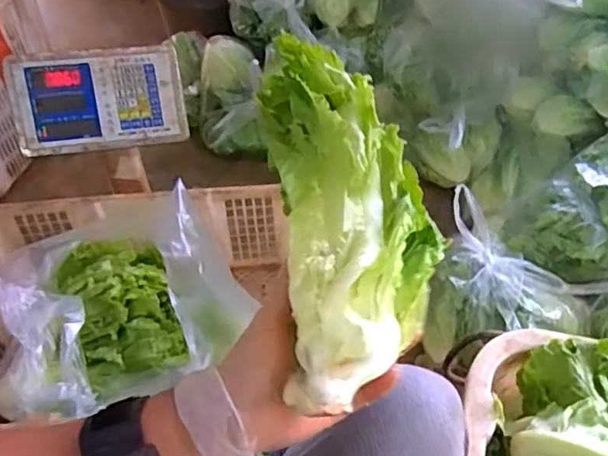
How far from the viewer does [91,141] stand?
87.7 cm

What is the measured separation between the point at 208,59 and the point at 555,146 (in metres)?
0.766

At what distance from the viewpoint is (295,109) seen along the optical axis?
1.311 ft

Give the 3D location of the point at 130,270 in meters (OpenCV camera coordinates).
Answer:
(-0.234, 0.058, 0.796)

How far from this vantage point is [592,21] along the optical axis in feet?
3.334

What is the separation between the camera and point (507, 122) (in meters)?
1.103

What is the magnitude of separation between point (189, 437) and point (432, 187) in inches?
36.60

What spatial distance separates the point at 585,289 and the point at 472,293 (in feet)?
0.683

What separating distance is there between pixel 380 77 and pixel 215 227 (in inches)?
21.84

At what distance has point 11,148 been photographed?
1.189 m

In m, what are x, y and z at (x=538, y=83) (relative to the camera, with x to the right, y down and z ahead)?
(0.489, -0.302, 1.105)

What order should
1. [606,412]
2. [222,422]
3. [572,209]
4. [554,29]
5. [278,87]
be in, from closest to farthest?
1. [222,422]
2. [278,87]
3. [606,412]
4. [572,209]
5. [554,29]

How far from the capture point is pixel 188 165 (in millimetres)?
1302

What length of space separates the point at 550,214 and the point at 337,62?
0.659 metres

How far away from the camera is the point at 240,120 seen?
1241 mm

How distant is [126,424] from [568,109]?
3.360 ft

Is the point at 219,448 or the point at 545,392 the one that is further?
the point at 545,392

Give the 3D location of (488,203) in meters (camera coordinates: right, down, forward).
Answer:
(0.366, -0.048, 1.060)

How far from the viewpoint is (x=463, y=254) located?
0.881m

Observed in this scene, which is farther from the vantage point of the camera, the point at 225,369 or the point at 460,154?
the point at 460,154

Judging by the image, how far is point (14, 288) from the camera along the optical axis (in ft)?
2.269

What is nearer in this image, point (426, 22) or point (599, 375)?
point (599, 375)

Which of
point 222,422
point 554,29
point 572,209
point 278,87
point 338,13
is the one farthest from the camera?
point 338,13
